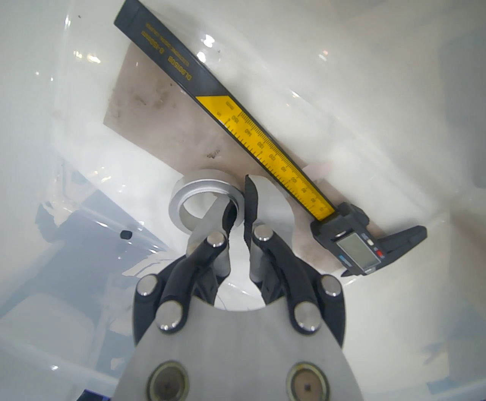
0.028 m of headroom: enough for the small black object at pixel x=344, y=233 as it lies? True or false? true
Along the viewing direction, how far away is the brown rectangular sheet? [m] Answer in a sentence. The picture puts the brown rectangular sheet at a depth of 0.101 m.
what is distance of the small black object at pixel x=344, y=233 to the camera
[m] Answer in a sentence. Along the camera's viewing axis, the small black object at pixel x=344, y=233 is 0.118 m out.
